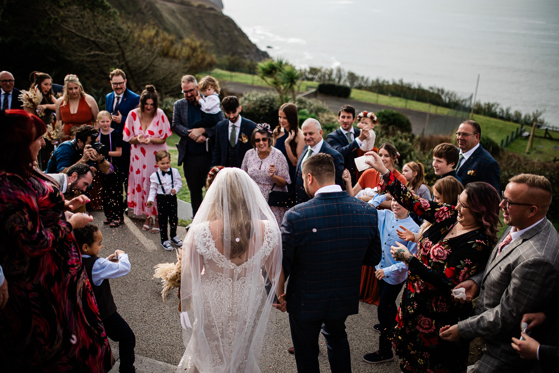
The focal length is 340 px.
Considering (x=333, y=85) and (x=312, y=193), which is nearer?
(x=312, y=193)

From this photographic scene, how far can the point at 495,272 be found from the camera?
231 cm

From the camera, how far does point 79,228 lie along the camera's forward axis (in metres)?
2.62

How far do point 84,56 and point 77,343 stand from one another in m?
18.1

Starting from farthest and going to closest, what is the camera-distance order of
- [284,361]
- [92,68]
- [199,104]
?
[92,68] → [199,104] → [284,361]

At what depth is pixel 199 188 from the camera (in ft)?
19.9

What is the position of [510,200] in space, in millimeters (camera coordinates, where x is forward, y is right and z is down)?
(2266, 1523, 92)

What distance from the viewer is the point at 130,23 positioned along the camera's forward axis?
1997cm

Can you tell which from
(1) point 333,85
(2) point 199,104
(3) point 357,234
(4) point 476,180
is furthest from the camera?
(1) point 333,85

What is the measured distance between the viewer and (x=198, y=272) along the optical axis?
2.46 metres

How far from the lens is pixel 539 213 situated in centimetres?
221

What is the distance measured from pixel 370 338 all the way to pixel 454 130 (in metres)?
18.2

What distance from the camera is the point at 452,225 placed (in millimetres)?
2795

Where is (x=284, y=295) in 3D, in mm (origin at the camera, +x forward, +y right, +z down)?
(2867, 39, 909)

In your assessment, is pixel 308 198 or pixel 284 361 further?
pixel 308 198

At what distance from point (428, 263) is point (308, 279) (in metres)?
1.00

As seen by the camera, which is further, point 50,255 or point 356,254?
point 356,254

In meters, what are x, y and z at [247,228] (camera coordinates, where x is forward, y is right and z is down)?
(2.48, -0.23, 0.30)

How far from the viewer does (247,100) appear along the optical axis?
614 inches

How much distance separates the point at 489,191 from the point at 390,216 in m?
1.19

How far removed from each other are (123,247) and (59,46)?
16.9 m

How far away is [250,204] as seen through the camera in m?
2.53

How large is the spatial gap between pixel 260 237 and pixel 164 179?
3117 mm
